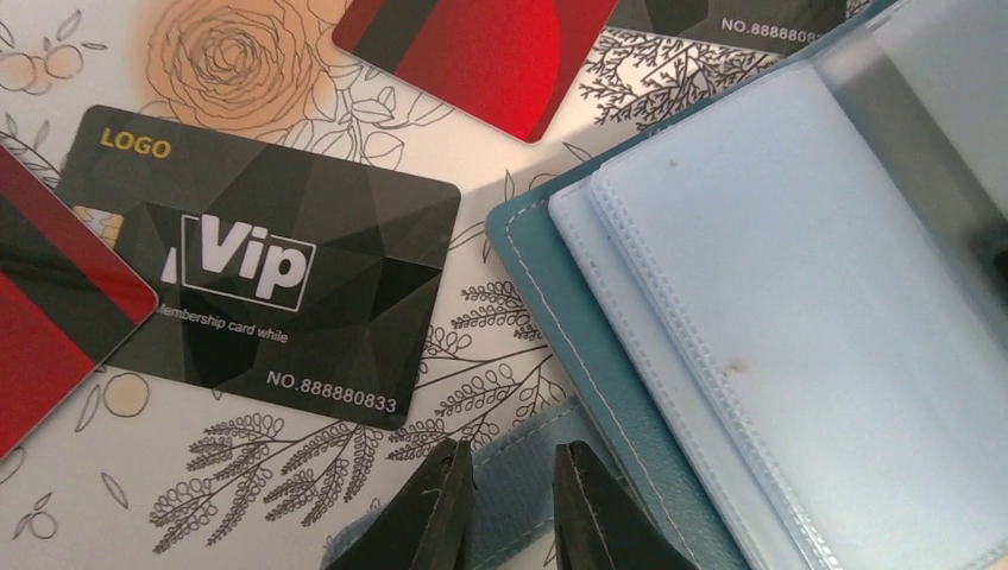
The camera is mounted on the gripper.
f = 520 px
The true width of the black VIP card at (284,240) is 74 mm.
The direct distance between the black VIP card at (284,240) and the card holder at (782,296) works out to 101 mm.
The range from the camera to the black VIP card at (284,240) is 110 mm.
